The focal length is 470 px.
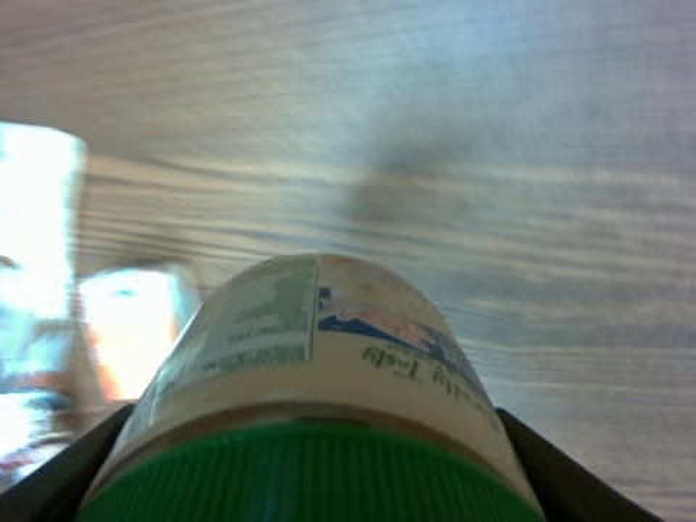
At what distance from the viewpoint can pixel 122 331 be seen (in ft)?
0.80

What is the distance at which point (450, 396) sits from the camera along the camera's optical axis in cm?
7.5

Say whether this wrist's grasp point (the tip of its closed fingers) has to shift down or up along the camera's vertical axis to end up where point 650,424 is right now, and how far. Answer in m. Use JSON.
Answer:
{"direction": "down", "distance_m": 0.049}

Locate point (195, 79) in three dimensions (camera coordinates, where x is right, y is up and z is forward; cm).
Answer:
(-7.7, 9.2, 23.2)

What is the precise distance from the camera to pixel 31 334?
0.908 feet

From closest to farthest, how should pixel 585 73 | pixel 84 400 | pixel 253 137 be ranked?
pixel 585 73
pixel 253 137
pixel 84 400

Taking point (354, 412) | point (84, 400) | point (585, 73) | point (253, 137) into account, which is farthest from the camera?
point (84, 400)

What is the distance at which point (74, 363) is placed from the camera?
289 mm

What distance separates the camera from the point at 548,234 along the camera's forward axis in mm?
230

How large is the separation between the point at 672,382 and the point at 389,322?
8.75 inches

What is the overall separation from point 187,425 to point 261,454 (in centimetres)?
1.3

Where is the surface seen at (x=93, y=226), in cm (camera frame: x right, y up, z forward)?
(-14.6, 2.0, 26.1)

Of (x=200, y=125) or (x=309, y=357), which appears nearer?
(x=309, y=357)

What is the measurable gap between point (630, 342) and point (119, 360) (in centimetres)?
26.3

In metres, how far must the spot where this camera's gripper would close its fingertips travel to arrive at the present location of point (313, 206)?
0.16

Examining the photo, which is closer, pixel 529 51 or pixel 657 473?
pixel 529 51

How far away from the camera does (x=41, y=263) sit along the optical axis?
0.869 ft

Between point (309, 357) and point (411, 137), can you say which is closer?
point (309, 357)

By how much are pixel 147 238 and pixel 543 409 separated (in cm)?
23.5

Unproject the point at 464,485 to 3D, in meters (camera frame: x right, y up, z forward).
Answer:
(0.015, -0.028, 0.060)

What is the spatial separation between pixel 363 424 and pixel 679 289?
226mm

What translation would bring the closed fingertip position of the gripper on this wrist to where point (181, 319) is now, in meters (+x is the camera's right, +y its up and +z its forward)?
(-0.088, 0.001, 0.166)

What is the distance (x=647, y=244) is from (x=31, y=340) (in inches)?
13.48

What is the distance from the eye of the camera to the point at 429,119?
8.79 inches

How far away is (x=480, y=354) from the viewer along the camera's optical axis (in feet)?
0.82

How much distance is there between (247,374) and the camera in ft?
0.23

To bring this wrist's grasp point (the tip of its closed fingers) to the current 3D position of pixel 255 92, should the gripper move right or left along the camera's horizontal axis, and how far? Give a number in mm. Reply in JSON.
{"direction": "left", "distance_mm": 40}
